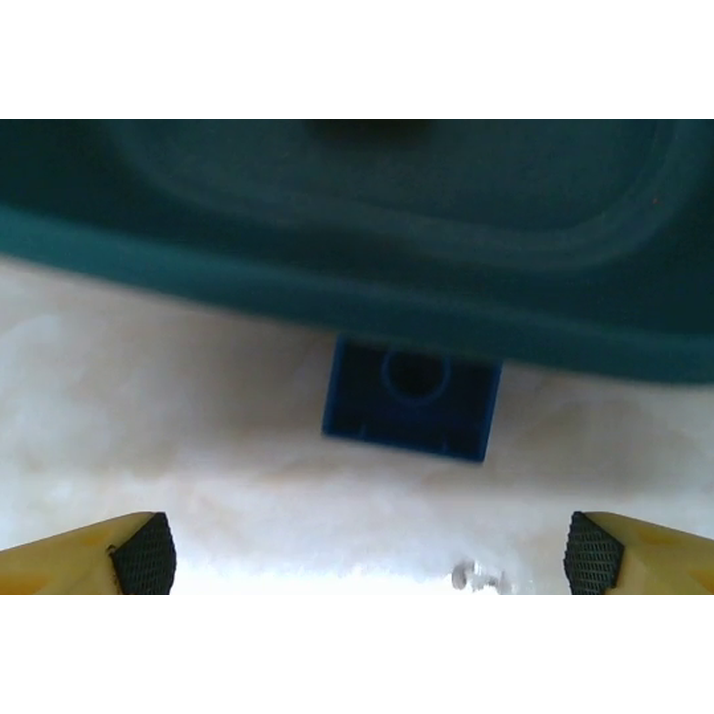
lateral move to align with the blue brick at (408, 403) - right by 0.007 metres
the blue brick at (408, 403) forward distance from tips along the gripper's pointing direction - 0.017 metres
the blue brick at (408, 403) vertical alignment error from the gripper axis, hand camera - up by 0.018 metres
